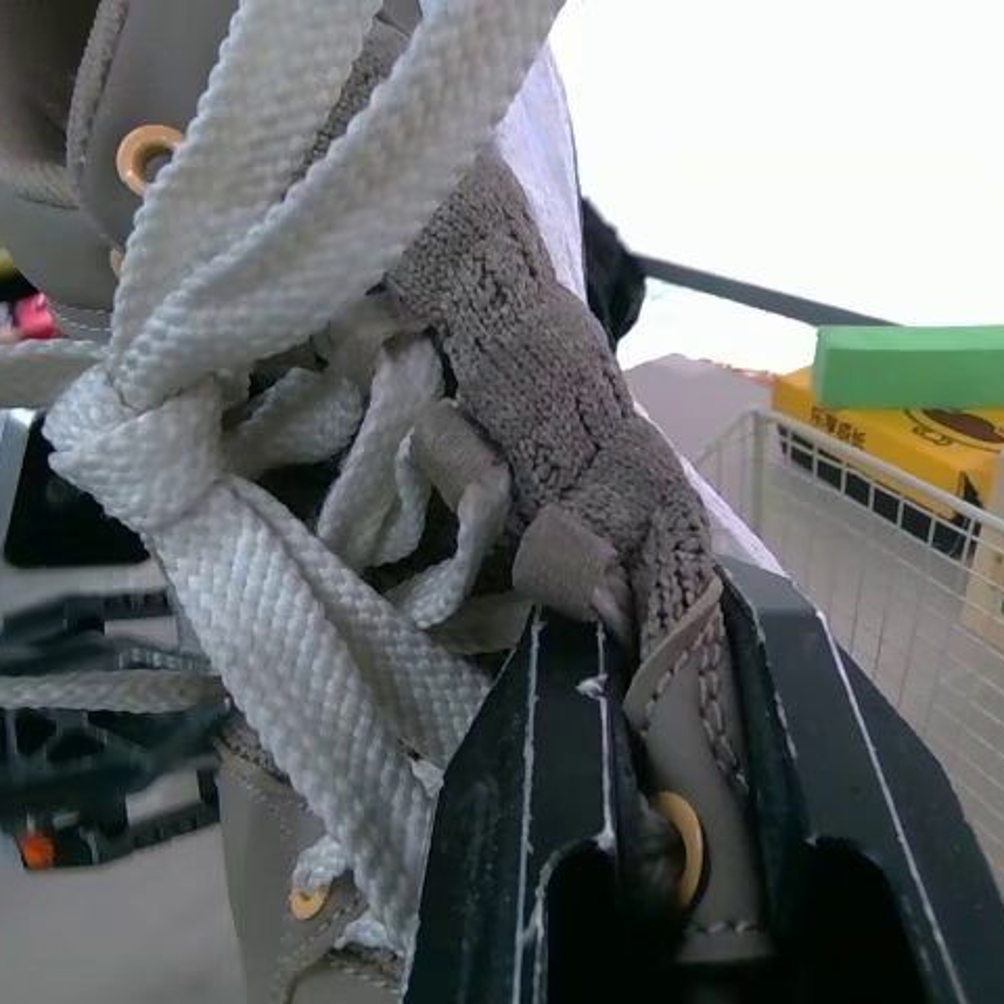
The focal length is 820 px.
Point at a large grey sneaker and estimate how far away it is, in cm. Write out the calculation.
Position in the image: (528, 448)
Edges: (151, 547), (624, 385)
Size in the image = sqrt((624 - 151)^2 + (547 - 385)^2) = 500 px
Real size ≈ 5.1 cm
Distance = focal length * real size / size in the image = 820 * 5.1 / 500 = 8.4 cm
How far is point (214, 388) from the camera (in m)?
0.084
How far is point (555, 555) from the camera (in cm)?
7.7
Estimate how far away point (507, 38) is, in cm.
6.8
